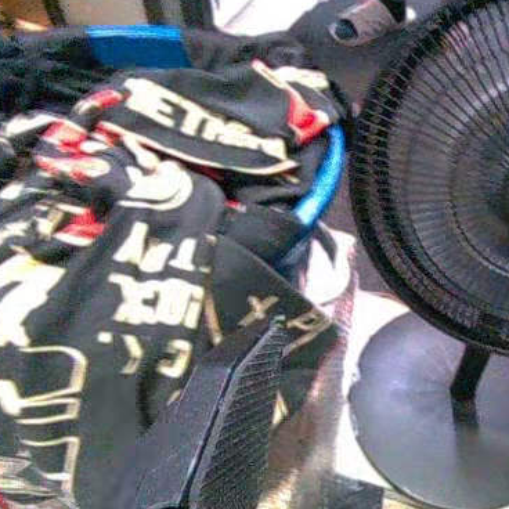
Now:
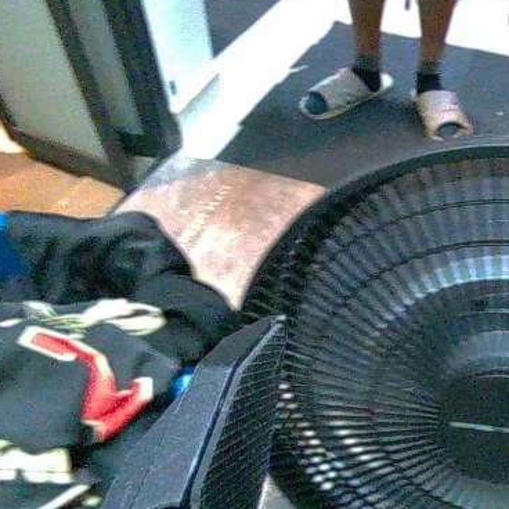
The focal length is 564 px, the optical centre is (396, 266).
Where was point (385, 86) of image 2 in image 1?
[409, 19]
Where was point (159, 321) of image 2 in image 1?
[325, 84]
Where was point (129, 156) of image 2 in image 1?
hidden
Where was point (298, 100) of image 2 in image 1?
[328, 26]
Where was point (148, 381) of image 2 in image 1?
[323, 114]
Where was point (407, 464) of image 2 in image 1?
[472, 232]
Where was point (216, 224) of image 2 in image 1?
hidden
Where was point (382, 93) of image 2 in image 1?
[407, 25]
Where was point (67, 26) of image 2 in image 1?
out of view
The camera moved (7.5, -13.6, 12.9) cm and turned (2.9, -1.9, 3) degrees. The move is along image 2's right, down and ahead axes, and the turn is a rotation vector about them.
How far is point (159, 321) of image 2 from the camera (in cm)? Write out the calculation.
In image 1: (325, 84)
Lens distortion: small
Without the rotation = (325, 84) rotated by (-2.9, 1.9, -3) degrees = (336, 119)
Parallax in y = 119 − 321 = -202 px
Pixels from centre = 119 − 266 = -147 px
Depth = (focal length × move down − pixels from centre × move ahead) ÷ parallax = (564 × (-13.6) − (-147) × 12.9) ÷ (-202) = (-7670.4 − (-1896.3)) ÷ (-202) = -5774.1 ÷ (-202) = 28.6 cm
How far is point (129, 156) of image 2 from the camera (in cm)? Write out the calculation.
In image 1: hidden, so can't triangulate
Estimated depth ≈ 112.4 cm
